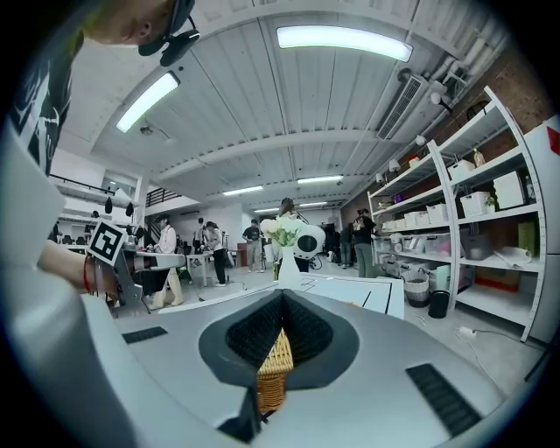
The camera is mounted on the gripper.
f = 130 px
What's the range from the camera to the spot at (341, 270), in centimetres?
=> 349.3 cm
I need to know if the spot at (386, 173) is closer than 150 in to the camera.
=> yes
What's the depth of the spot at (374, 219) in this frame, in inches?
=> 112.5 in
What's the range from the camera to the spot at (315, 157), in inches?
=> 119.0 in
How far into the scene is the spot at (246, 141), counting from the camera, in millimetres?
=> 2290 mm
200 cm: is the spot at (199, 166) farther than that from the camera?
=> yes
